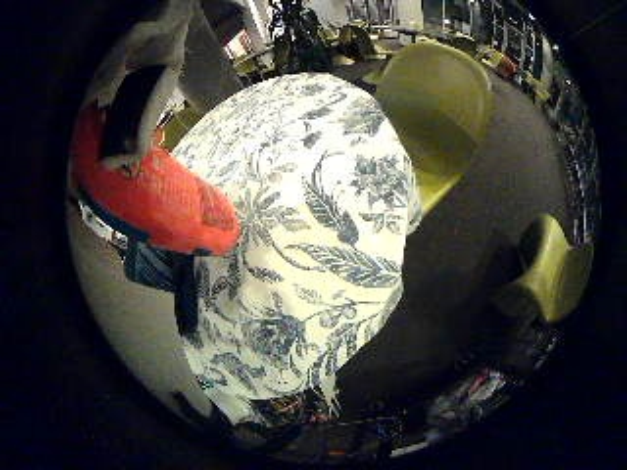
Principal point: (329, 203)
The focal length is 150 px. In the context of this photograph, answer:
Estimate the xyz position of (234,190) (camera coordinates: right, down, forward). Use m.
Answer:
(-0.164, -0.010, 0.217)

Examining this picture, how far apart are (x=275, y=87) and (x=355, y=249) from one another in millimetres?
522

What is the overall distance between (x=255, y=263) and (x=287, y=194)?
0.315ft

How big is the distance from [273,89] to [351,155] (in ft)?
1.330

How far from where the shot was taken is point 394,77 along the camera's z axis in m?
0.450

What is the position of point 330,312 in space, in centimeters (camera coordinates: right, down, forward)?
(-0.3, 11.3, 12.1)

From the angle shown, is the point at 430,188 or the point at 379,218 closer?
the point at 379,218

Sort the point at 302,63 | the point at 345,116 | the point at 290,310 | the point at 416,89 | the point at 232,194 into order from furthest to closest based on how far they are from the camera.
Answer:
the point at 302,63 → the point at 416,89 → the point at 345,116 → the point at 232,194 → the point at 290,310

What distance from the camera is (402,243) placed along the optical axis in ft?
0.456

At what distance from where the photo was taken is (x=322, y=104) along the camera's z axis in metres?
0.272

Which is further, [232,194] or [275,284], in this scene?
[232,194]

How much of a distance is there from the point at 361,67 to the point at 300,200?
9.800 ft

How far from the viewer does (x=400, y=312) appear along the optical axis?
656 mm

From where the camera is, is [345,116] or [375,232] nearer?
[375,232]

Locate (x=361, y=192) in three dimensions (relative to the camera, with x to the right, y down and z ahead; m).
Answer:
(0.033, -0.004, 0.171)

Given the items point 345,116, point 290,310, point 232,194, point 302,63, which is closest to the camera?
point 290,310

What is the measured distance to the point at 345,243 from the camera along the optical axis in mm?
149

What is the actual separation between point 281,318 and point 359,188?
17.2cm

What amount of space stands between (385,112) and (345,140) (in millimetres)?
507

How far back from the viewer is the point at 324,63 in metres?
1.191

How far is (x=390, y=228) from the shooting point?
14.7cm

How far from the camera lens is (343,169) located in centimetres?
19.0

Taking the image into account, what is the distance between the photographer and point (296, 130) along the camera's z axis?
249 millimetres
